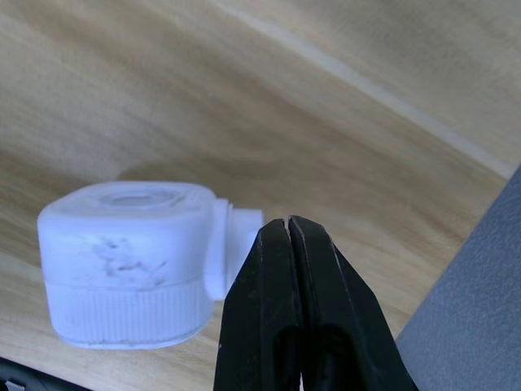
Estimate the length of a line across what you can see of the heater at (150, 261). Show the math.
Actual span ≈ 5.5 cm
Edges: (150, 182), (150, 348)
Span in the image = 348 − 182 = 166 px
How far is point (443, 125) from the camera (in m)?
0.14
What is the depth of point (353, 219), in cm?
14.5
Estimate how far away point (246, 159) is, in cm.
13.3
